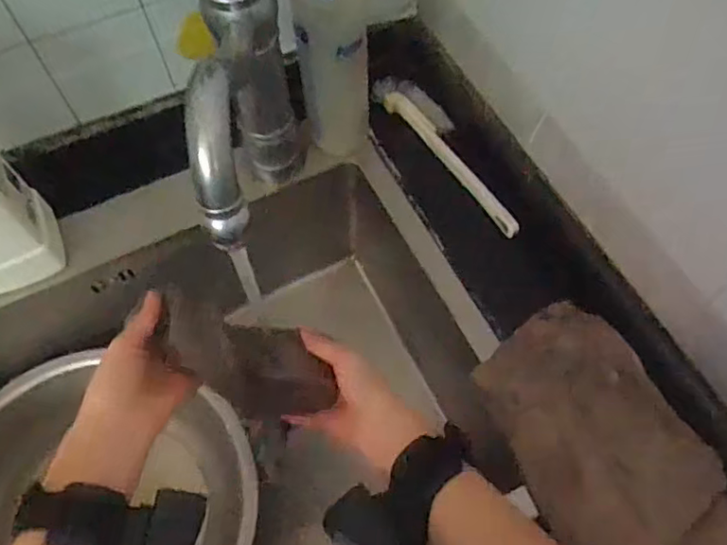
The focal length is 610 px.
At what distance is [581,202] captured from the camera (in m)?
0.531

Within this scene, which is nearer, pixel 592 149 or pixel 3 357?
pixel 592 149

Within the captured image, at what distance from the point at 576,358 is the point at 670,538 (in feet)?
0.486

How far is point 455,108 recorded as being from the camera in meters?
0.639

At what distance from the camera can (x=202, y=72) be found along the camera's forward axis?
1.102 ft

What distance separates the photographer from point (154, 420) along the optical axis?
1.287 feet

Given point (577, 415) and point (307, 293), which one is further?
point (307, 293)

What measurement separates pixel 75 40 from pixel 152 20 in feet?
0.230

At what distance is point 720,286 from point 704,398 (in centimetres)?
10.6

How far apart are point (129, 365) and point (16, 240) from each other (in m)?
0.211

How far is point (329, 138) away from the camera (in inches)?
24.05

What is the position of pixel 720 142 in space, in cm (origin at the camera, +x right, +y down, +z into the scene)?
(22.6, -8.2, 38.6)

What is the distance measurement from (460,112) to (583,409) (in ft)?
1.056

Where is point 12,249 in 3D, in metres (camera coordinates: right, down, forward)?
(-0.302, -0.020, 0.526)

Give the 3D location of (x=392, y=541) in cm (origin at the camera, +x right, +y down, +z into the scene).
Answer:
(1.8, 16.6, 37.7)

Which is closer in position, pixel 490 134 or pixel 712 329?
pixel 712 329

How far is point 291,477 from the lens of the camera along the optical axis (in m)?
0.623

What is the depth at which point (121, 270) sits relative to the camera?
624 millimetres

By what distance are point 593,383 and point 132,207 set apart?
47.6 centimetres

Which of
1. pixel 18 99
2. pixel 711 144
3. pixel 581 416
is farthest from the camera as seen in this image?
pixel 18 99

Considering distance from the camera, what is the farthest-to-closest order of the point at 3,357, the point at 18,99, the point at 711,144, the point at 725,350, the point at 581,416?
the point at 3,357, the point at 18,99, the point at 581,416, the point at 725,350, the point at 711,144

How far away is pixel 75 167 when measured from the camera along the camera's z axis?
60.7 cm

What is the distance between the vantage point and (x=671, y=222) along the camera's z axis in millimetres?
448
